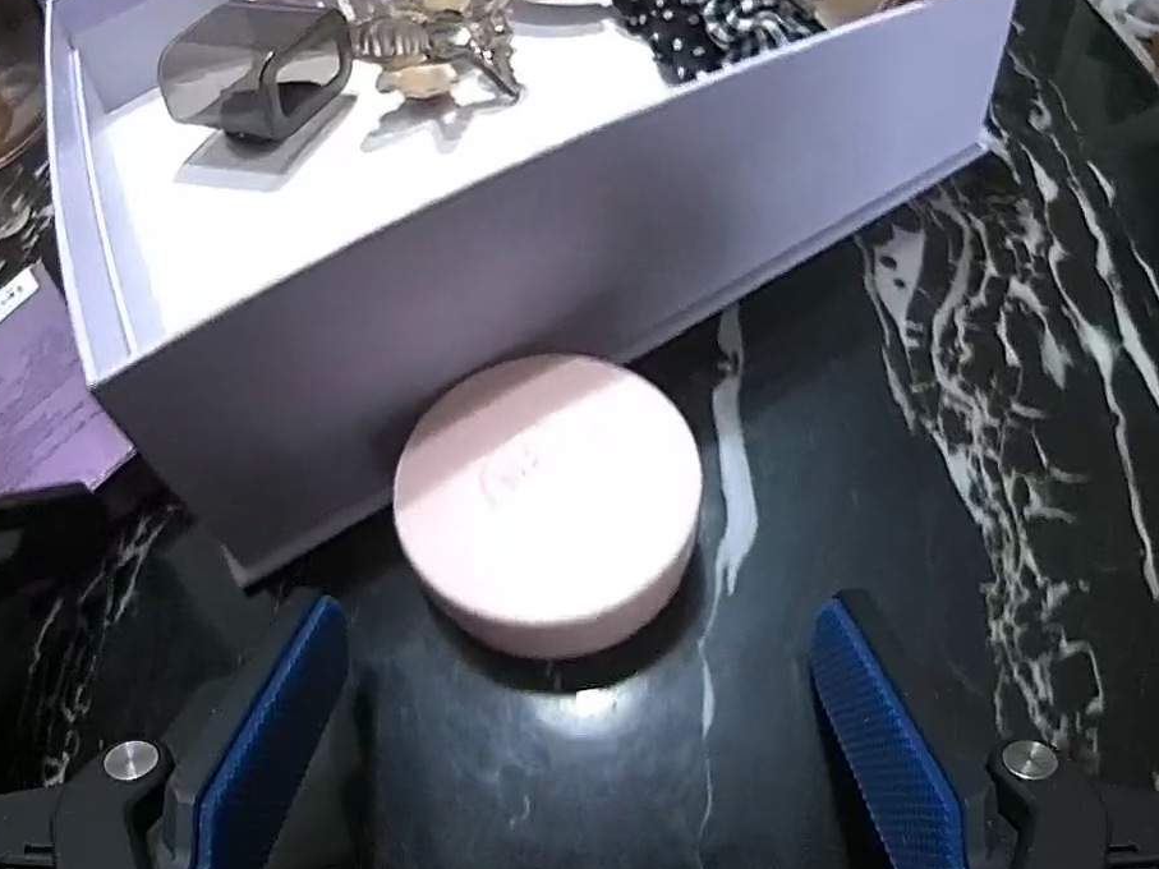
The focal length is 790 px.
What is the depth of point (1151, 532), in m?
0.13
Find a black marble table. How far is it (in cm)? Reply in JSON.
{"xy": [1043, 408], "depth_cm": 14.9}
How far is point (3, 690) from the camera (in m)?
0.12
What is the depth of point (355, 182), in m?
0.20
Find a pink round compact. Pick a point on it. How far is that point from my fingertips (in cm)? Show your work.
Where the fingertips would meet: at (588, 602), depth ≈ 12.9 cm
Pink round compact: at (551, 504), depth ≈ 12.0 cm
Ahead = object depth - fingertip depth = 12.0 - 12.9 = -0.9 cm
Right of the fingertips ≈ -0.6 cm
Down from the fingertips ≈ -1.8 cm
Straight-line distance = sqrt(ahead^2 + right^2 + down^2) = sqrt((-0.9)^2 + (-0.6)^2 + (-1.8)^2) = 2.1 cm
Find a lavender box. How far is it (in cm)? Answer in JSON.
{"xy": [544, 228], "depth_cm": 12.5}
